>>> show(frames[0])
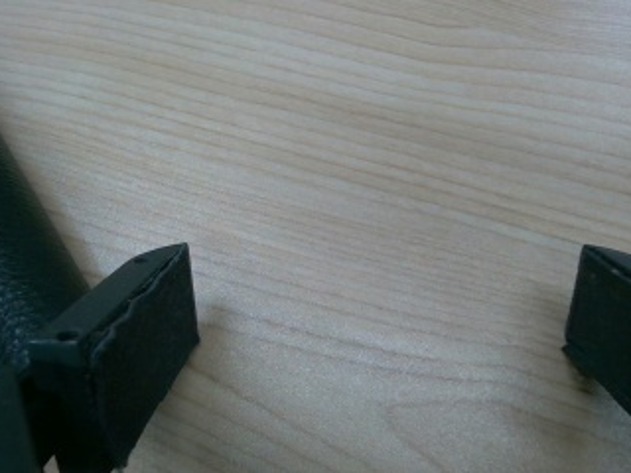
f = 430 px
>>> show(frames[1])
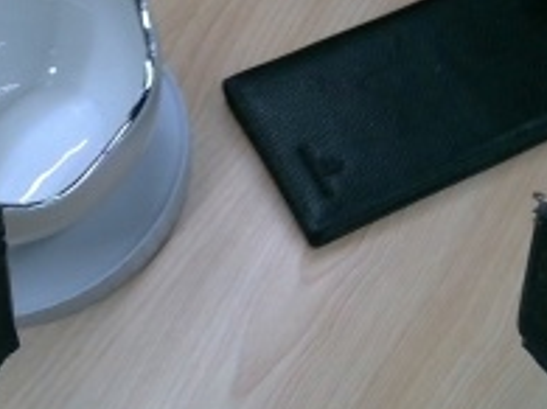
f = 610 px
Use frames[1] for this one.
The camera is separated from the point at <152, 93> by twenty-three centimetres.
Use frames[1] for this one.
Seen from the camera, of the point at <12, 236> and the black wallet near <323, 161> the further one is the black wallet near <323, 161>.
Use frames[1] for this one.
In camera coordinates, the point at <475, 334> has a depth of twenty-six centimetres.
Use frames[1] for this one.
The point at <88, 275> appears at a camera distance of twenty-five centimetres.
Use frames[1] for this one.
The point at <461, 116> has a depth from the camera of twenty-nine centimetres.
